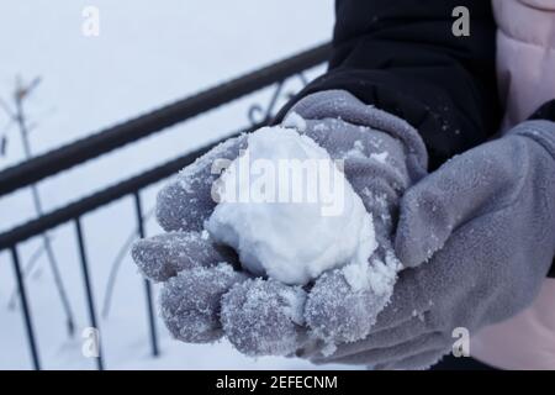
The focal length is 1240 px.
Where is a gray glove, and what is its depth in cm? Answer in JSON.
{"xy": [268, 301], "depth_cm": 69.2}
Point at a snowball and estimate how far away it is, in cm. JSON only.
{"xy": [290, 209], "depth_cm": 71.8}
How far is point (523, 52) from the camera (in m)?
0.880
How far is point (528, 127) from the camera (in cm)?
82.3
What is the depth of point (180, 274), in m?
0.714
